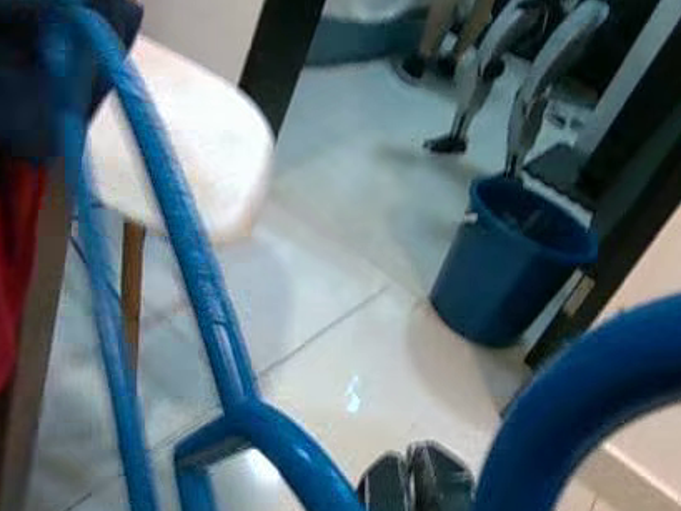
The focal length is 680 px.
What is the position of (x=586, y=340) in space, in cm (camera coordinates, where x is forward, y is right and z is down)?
(6.6, 2.4, 0.8)

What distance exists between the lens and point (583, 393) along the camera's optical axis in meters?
0.063

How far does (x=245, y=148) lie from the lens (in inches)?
31.97

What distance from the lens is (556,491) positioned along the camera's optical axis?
0.227ft

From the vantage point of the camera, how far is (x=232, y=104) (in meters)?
0.850

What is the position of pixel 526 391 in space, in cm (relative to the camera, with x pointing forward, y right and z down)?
(7.1, 1.9, 1.4)

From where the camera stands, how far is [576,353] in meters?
0.066

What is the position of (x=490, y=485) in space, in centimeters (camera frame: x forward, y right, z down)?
(7.1, 1.6, 2.4)

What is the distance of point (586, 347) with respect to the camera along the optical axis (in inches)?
2.56

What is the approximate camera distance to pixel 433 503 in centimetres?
8.6

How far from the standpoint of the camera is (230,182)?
76.6 cm

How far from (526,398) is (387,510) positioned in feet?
0.086

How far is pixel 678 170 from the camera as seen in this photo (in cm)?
98.1
